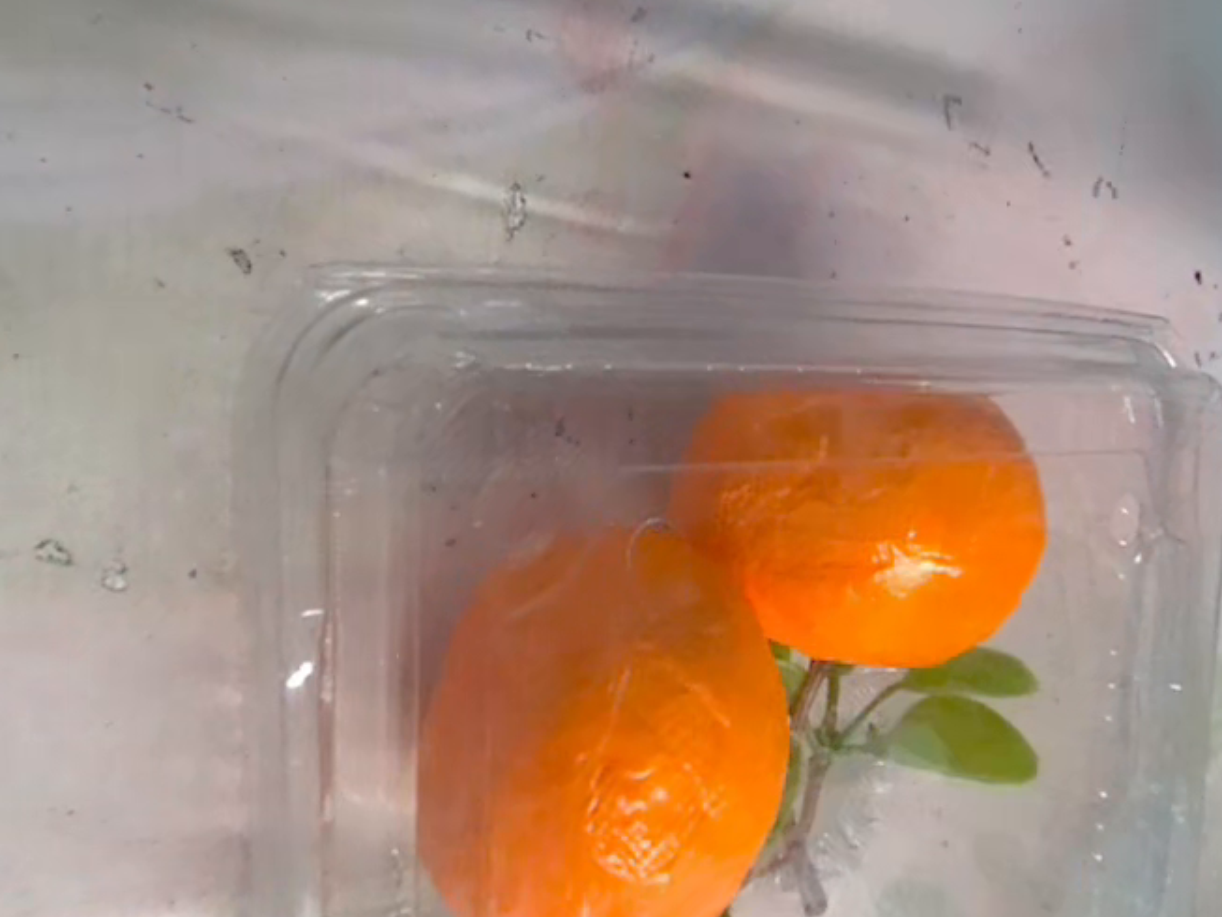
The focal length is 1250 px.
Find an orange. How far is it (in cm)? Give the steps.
Position in the image: (863, 504)
Opposite edges: (675, 518), (1045, 535)
Span in pixels = √((1045 − 675)² + (535 − 518)²) = 370 px
True span ≈ 6.3 cm
Depth = focal length × true span / span in pixels = 1250 × 6.3 / 370 = 21.3 cm
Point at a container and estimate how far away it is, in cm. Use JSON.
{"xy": [476, 418], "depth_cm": 21.5}
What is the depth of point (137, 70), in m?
0.18
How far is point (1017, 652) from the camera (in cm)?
30.5
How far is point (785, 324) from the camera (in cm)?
25.1
